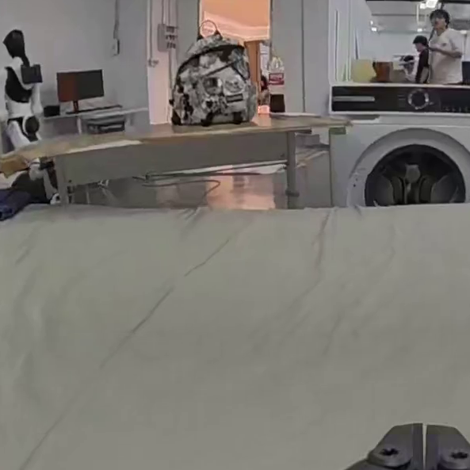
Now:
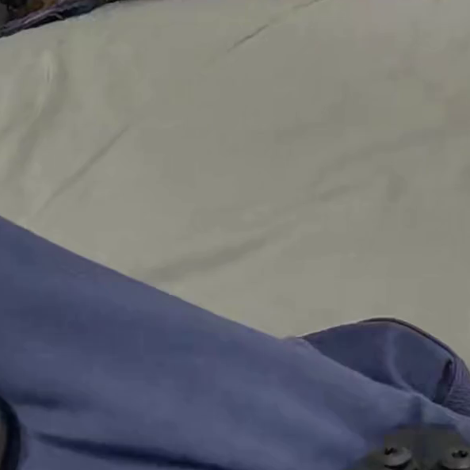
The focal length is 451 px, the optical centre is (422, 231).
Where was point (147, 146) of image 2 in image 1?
[59, 468]
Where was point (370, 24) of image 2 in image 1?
[249, 306]
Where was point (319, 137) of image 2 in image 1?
out of view
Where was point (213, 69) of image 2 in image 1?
[109, 368]
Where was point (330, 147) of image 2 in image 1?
out of view
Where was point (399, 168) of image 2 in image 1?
out of view
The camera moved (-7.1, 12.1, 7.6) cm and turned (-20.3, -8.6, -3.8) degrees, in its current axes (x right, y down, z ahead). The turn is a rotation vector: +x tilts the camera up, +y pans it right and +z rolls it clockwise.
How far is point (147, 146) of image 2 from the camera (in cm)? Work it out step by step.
Same point in image 1: (59, 468)
Lens distortion: too large to triangulate
Estimated depth ~ 25.6 cm
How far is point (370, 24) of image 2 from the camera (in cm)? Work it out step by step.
Same point in image 1: (249, 306)
Lens distortion: too large to triangulate
Estimated depth ~ 46.7 cm
